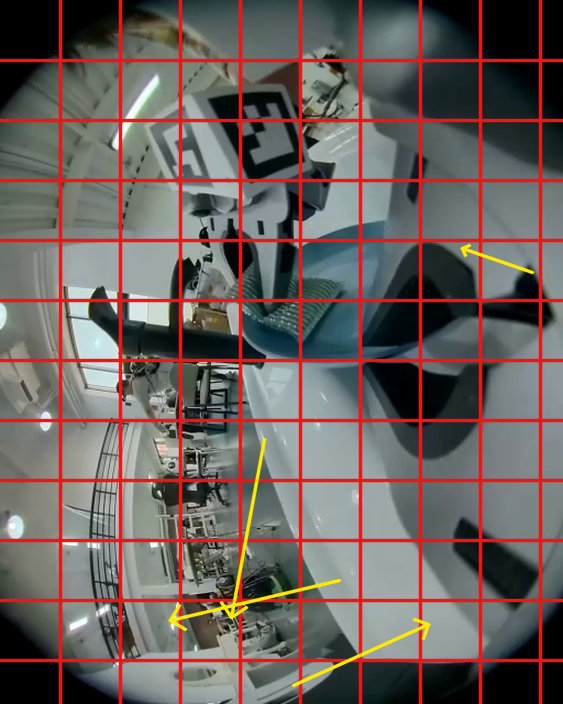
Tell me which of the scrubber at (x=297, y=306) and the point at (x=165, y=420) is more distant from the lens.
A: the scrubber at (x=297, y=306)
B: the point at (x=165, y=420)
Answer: B
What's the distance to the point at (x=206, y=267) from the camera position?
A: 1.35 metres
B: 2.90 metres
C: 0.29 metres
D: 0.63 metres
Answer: B
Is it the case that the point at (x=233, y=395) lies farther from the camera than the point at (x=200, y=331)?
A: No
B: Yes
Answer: B
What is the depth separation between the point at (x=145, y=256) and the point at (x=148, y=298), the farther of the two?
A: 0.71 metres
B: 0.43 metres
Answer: A
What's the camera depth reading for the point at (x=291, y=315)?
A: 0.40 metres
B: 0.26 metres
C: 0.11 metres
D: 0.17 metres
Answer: D
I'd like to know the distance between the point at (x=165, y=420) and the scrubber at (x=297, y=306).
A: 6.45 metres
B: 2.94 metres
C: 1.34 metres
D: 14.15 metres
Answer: A
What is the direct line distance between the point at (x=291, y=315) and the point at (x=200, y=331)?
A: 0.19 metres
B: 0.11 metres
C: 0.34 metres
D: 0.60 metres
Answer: B
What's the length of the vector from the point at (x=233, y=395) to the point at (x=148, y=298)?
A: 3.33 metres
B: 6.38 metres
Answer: A
